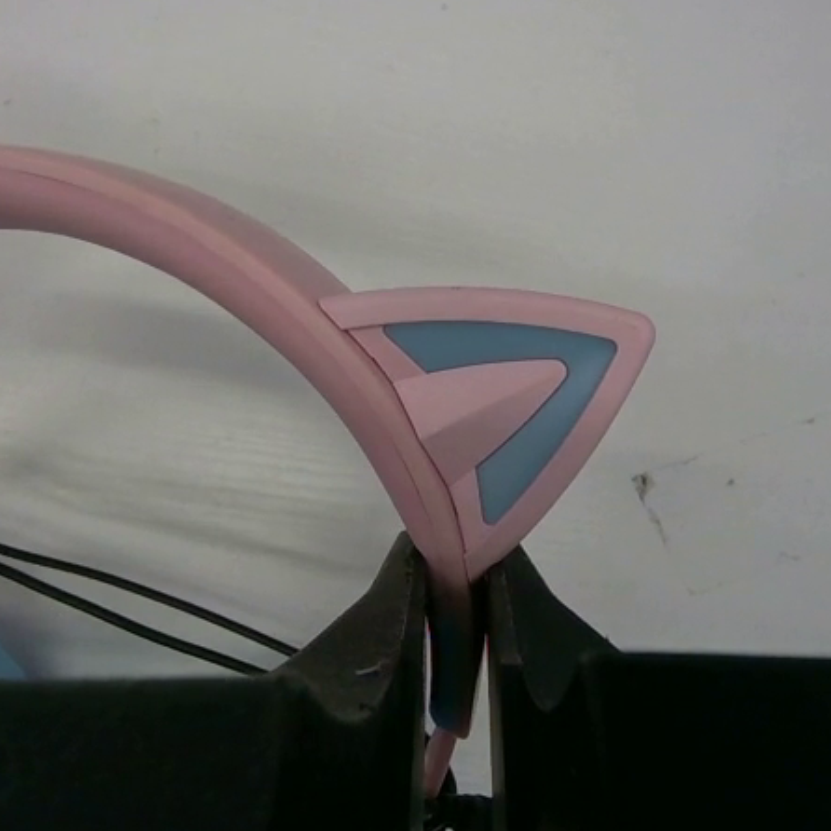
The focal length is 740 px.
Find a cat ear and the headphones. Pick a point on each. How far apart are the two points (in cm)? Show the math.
Cat ear: pixel (513, 382), depth ≈ 10.7 cm
Headphones: pixel (476, 394), depth ≈ 10.8 cm
Offset in the image plane ≈ 0.6 cm
Depth offset = 10.8 - 10.7 = 0.1 cm
Total distance = √(offset in the image plane² + depth offset²) = √(0.6² + 0.1²) = 0.6 cm
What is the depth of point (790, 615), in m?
0.244
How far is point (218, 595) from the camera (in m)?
0.219
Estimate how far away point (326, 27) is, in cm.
24.5
